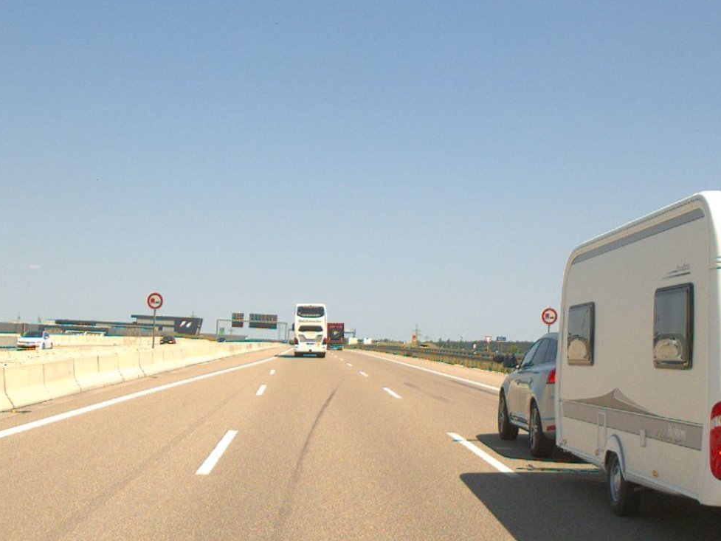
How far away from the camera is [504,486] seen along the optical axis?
12.5 metres

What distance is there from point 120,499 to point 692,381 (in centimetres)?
528

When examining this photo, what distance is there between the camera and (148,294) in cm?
5494

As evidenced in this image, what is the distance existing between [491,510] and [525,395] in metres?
6.57

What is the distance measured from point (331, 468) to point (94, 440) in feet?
14.9

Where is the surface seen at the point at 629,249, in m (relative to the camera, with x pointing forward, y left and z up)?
(10.62, -2.38, 0.18)

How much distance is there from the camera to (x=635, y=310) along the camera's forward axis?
1034 cm

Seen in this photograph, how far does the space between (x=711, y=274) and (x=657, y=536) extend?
2193mm

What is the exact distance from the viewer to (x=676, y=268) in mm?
9199

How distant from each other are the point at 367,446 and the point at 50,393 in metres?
12.4

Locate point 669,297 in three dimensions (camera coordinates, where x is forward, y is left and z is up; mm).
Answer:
(9305, -2399, -205)

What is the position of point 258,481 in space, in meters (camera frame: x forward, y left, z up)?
(12.28, 1.05, -2.09)

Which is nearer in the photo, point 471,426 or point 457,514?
point 457,514

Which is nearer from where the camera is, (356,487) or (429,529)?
(429,529)

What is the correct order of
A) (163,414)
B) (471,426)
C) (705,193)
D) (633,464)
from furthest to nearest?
(163,414) → (471,426) → (633,464) → (705,193)

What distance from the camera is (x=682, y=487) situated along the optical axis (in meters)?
8.80

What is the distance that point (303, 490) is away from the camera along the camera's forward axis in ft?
38.7

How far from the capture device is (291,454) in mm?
15278

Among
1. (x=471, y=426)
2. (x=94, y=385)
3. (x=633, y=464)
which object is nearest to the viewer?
(x=633, y=464)

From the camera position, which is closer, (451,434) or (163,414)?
(451,434)

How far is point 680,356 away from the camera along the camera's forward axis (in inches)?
352

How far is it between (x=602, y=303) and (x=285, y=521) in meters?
3.83

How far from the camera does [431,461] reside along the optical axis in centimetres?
1476
